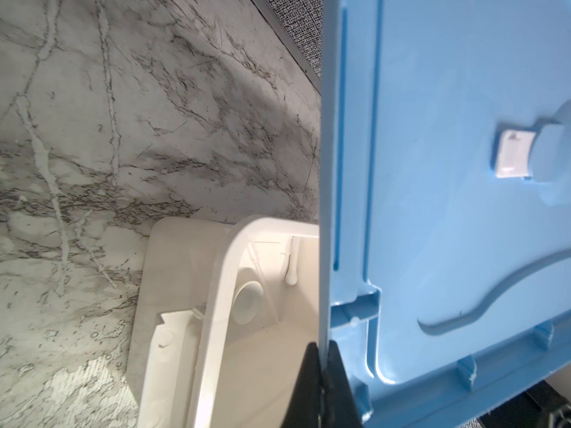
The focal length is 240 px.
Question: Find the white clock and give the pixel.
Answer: can't see any white clock

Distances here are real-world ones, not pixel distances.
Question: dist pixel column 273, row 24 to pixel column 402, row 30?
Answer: 0.406 metres

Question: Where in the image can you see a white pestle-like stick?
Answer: column 291, row 271

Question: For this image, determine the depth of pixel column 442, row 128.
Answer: 0.083 metres

